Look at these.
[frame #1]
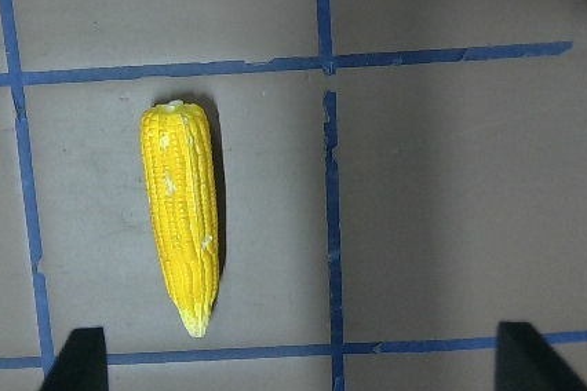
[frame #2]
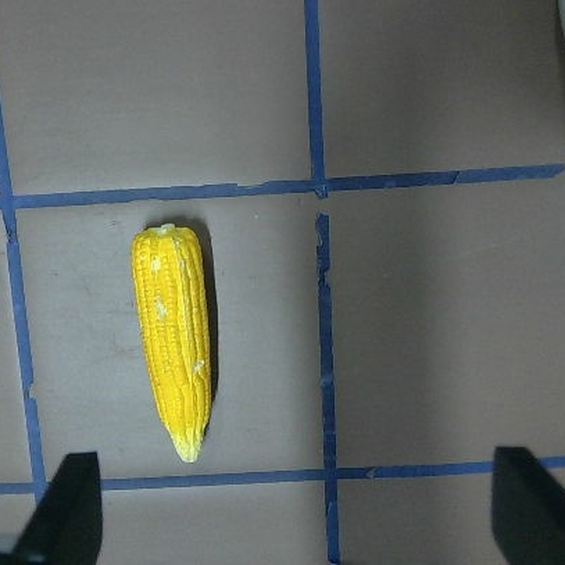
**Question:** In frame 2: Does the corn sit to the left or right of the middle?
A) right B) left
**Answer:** B) left

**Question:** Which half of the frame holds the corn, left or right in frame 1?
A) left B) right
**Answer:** A) left

